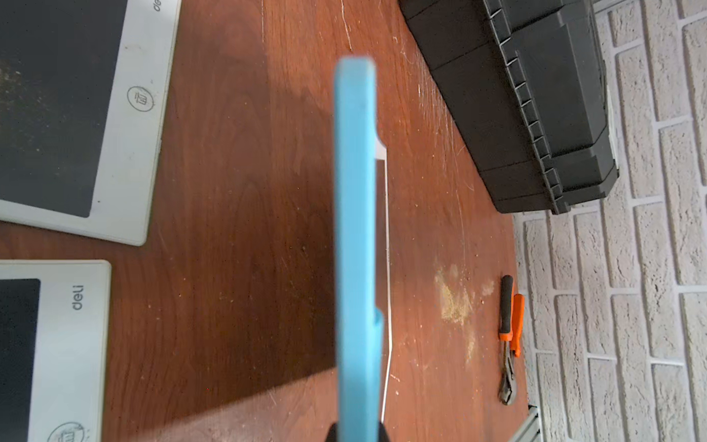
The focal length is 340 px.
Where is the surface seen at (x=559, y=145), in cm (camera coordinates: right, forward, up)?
(29.4, 48.7, 10.0)

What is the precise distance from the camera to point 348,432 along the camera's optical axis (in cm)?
6.3

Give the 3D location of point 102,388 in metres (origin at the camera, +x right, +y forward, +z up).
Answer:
(-0.126, 0.169, -0.079)

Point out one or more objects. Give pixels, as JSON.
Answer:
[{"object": "tablet", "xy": [357, 242]}]

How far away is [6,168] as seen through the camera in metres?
0.156

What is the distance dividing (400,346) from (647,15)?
2.320 feet

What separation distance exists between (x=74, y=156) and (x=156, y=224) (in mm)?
48

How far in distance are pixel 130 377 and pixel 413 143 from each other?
1.162 ft

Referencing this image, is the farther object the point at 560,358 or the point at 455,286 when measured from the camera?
the point at 560,358

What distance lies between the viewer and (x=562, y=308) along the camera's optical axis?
660 mm

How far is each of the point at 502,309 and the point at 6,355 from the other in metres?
0.603

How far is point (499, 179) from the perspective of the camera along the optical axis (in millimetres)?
569

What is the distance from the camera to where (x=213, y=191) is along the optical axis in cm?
22.7

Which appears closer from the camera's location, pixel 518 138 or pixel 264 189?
pixel 264 189

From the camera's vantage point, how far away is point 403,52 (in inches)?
17.05

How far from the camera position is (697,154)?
54.9 centimetres

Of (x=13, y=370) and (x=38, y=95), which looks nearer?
(x=13, y=370)

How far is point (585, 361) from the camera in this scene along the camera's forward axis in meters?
0.628
